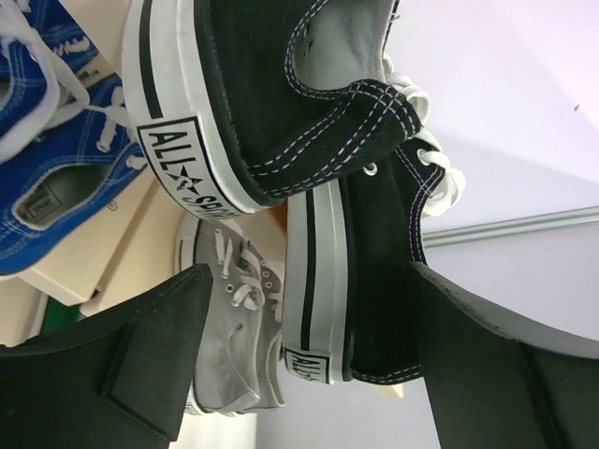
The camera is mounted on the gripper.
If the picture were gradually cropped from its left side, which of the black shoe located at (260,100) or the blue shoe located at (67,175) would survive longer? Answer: The black shoe
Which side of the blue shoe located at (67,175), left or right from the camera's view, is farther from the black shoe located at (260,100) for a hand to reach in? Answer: Left
